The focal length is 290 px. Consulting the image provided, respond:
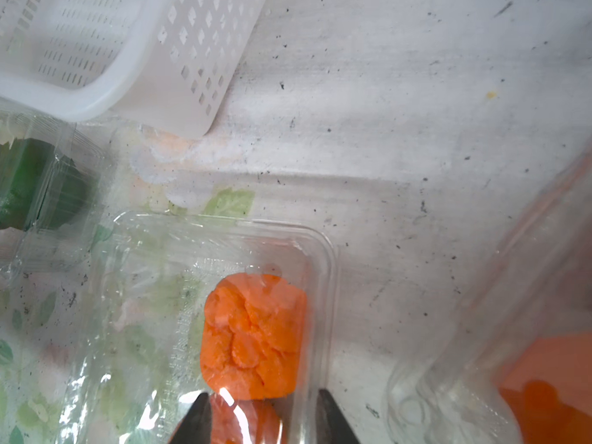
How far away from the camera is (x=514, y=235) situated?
165 millimetres

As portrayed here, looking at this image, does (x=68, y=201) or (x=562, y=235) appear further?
(x=68, y=201)

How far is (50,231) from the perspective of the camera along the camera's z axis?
0.22m

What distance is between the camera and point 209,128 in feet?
0.74

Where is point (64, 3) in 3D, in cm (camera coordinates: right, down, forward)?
(-26.5, -23.3, 31.4)

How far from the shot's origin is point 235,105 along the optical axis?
0.739 ft

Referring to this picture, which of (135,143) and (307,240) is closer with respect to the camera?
(307,240)

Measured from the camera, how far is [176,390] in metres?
0.19

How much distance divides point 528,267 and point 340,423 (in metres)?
0.14

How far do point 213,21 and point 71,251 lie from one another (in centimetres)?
21.5

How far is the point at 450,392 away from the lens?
157 mm

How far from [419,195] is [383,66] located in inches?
3.27

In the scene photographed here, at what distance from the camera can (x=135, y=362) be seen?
0.20m

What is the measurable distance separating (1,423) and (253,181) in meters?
0.30

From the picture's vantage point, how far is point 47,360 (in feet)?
0.73

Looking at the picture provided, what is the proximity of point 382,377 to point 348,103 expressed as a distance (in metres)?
0.16

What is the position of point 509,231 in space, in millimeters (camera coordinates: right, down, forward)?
(108, 5, 166)

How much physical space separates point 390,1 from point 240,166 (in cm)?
14.2

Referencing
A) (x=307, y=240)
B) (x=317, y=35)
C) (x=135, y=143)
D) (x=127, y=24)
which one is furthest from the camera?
(x=127, y=24)

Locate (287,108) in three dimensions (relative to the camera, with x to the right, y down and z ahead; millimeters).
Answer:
(-7, -75, 213)

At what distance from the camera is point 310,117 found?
0.21 metres

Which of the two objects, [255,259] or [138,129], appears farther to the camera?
[138,129]

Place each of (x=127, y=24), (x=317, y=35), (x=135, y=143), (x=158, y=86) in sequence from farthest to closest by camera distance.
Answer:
(x=127, y=24) > (x=135, y=143) > (x=317, y=35) > (x=158, y=86)
